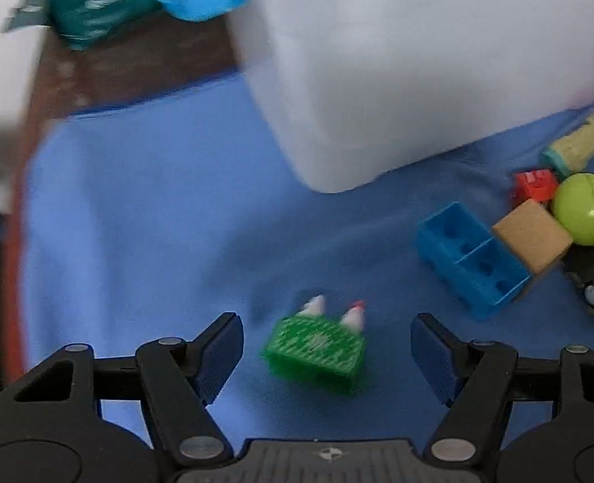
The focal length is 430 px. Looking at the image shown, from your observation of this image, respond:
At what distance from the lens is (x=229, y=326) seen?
0.126 meters

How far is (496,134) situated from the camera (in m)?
0.234

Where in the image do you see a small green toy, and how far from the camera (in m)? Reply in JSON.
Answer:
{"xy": [315, 347], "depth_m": 0.154}

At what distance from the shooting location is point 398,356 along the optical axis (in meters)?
0.169

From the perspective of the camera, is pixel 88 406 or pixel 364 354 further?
pixel 364 354

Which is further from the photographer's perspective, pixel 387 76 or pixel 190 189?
pixel 190 189

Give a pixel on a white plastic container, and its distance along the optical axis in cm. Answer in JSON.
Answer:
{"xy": [417, 36], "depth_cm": 15.5}

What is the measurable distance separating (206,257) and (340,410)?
10.0 centimetres

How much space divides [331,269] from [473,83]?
0.116m

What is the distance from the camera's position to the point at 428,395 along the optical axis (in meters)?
0.156

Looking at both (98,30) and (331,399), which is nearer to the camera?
(331,399)

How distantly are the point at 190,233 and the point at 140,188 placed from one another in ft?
0.170

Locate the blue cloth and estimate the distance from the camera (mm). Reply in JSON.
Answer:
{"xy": [155, 219], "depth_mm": 226}

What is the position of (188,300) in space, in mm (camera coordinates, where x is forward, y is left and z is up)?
(194, 51, -28)

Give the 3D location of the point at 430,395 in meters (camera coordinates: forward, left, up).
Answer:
(0.157, -0.052, -0.062)

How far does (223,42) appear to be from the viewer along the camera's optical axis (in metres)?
0.350

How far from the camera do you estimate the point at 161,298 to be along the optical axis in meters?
0.196

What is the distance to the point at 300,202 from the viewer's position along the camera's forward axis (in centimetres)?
22.3

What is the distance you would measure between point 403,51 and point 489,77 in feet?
0.204

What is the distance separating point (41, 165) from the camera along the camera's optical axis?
26.1cm
